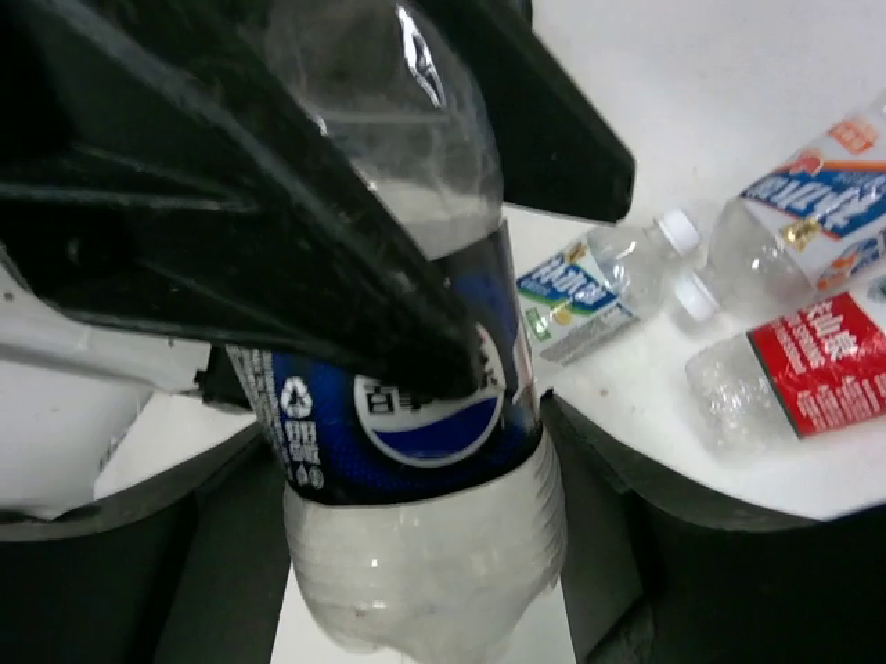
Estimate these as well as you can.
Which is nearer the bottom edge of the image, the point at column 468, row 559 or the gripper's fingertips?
the point at column 468, row 559
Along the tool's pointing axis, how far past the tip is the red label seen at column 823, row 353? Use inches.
3.0
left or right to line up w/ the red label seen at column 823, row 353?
right
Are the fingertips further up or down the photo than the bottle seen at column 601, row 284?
down
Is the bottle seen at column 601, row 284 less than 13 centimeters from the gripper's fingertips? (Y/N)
N
